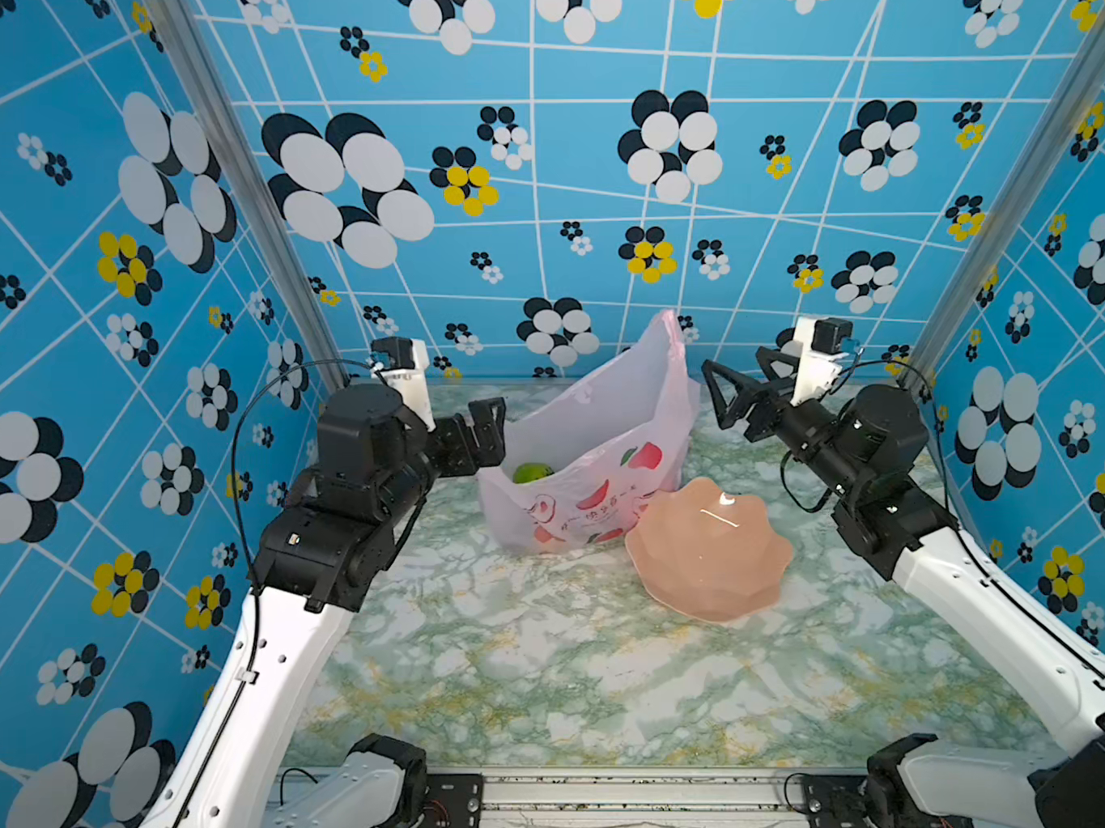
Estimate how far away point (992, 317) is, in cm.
102.6
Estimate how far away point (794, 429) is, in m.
0.629
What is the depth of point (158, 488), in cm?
76.4
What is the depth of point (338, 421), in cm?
44.6
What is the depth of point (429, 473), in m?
0.554
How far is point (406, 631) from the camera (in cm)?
91.0
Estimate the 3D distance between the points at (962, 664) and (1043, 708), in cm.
48.5
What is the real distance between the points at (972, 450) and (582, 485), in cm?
74.3
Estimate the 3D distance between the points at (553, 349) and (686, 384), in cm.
50.2
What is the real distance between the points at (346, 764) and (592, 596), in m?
0.419
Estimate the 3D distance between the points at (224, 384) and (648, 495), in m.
0.665
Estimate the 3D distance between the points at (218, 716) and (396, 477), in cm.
20.9
